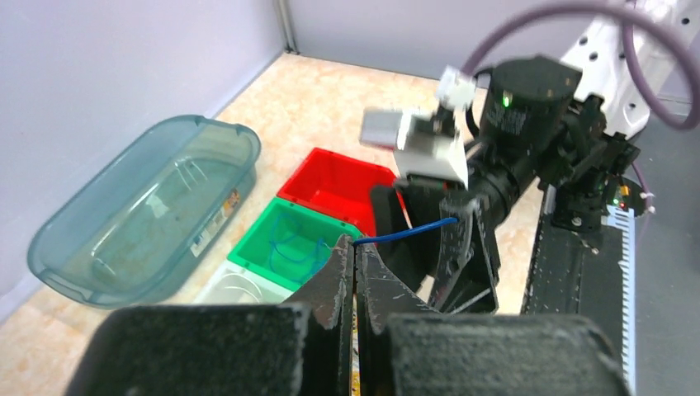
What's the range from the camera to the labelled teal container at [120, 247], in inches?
About 24.2 inches.

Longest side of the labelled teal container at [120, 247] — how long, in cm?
Somewhere around 37.1 centimeters.

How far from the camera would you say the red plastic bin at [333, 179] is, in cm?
Its depth is about 63.0 centimeters.

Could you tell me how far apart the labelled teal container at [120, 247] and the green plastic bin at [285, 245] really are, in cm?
They're about 29.6 centimeters apart.

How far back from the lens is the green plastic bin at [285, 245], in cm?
The camera is 58.4 centimeters from the green plastic bin at [285, 245].

